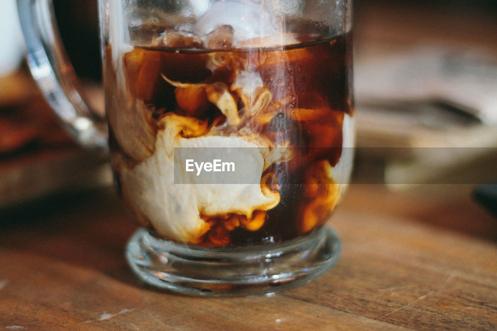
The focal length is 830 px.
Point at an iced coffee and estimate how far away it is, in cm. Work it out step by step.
Pixel: (230, 113)
Endpoints: (108, 122), (349, 136)
Apparent size = √((349 - 108)² + (136 - 122)²) = 241 px
Real size ≈ 7.6 cm
Depth = focal length × real size / apparent size = 830 × 7.6 / 241 = 26.2 cm
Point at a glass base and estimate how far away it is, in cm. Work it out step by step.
Pixel: (231, 264)
Endpoints: (131, 267), (337, 258)
Apparent size = √((337 - 131)² + (267 - 258)²) = 206 px
Real size ≈ 6.9 cm
Depth = focal length × real size / apparent size = 830 × 6.9 / 206 = 27.8 cm
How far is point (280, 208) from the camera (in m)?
0.267
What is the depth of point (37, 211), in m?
0.350
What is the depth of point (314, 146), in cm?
26.9
